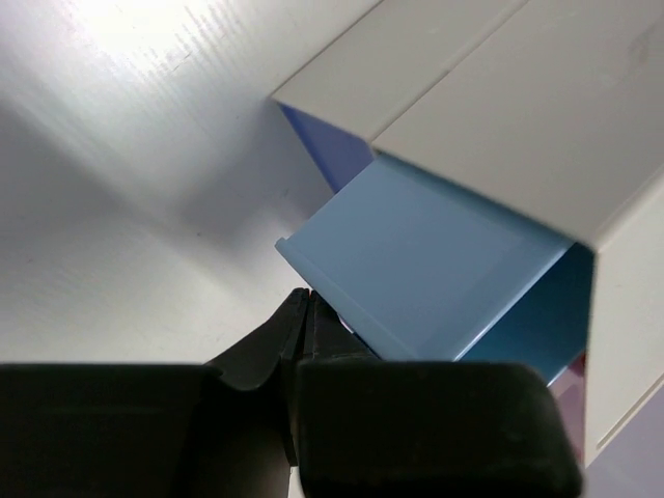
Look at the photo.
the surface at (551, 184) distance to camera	9.8 centimeters
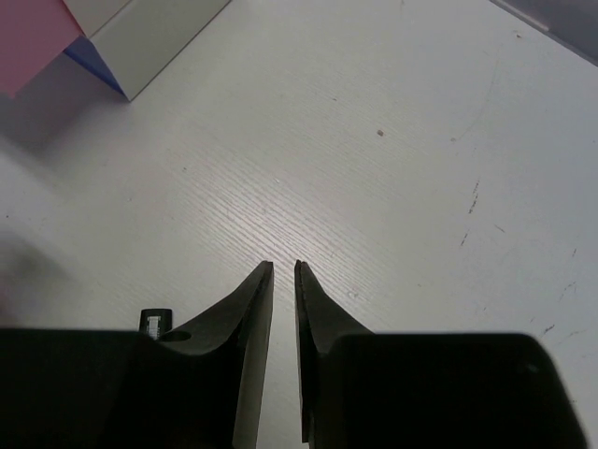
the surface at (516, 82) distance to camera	38.5 centimeters
